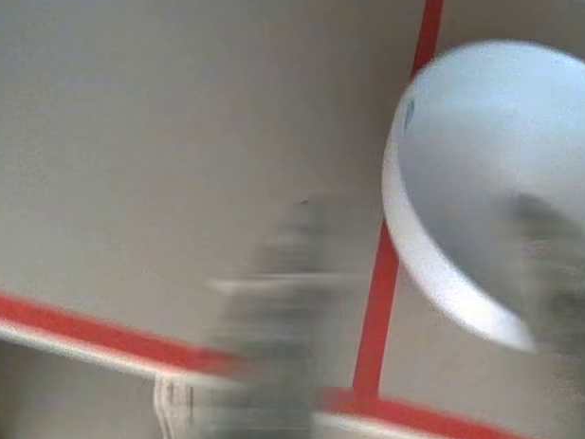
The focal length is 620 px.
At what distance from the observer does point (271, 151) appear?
0.845 feet

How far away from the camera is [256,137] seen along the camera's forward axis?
10.21 inches

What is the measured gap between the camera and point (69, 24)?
10.56 inches

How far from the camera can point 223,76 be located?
0.271 m

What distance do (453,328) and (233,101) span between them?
0.130 meters

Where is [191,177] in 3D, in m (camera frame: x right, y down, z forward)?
(-0.038, -0.016, 0.245)

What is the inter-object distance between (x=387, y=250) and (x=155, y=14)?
144 mm

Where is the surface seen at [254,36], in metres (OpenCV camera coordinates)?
(-0.016, -0.082, 0.284)

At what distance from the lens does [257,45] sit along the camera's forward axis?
0.928 feet

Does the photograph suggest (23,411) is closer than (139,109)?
No

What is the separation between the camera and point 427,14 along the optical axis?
30.9 centimetres

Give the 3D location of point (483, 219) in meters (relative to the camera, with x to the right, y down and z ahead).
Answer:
(0.073, 0.000, 0.230)

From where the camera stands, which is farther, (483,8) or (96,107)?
(483,8)

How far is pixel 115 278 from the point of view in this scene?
0.221 metres

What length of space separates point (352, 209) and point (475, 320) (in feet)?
0.257

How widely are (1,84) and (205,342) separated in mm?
126

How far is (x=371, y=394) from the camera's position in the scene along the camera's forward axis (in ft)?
0.711

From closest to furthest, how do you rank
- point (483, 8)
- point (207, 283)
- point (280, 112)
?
point (207, 283) → point (280, 112) → point (483, 8)

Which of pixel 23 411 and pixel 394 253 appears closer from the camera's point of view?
pixel 394 253

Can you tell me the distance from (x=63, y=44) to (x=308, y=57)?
101mm

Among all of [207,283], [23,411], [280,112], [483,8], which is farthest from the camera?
[23,411]

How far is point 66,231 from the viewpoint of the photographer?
226 mm

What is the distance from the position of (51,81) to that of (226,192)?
80mm
